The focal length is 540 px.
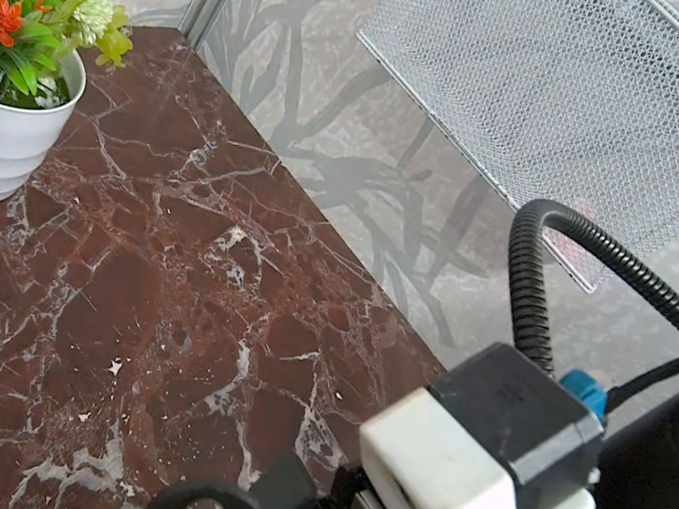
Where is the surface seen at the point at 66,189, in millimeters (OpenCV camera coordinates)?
(-258, -59, 473)

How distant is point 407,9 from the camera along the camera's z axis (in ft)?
2.131

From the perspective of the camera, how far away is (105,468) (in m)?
0.352

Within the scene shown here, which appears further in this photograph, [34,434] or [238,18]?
[238,18]

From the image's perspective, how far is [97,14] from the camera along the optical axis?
1.306ft

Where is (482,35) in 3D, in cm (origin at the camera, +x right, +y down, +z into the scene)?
(14.2, -21.7, 64.6)

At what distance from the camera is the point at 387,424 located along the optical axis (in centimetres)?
13.5

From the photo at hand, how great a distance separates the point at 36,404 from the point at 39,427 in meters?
0.016

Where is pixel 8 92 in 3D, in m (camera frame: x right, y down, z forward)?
(-0.239, -0.112, 0.355)

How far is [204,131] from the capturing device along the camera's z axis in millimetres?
682

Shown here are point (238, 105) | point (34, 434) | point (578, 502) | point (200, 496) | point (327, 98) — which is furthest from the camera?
point (238, 105)

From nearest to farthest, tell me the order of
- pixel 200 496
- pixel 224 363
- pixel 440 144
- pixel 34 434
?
1. pixel 200 496
2. pixel 34 434
3. pixel 224 363
4. pixel 440 144

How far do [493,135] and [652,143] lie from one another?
13.6cm

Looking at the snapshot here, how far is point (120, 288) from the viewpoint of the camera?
0.452 m

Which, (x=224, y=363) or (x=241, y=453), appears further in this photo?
(x=224, y=363)

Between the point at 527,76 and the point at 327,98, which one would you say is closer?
the point at 527,76

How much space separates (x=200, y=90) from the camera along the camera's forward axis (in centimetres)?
73.6

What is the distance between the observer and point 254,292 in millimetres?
570

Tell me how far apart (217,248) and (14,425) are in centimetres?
28.7

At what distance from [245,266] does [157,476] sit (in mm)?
253

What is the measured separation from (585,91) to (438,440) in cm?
57.1

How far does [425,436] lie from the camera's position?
0.132 m
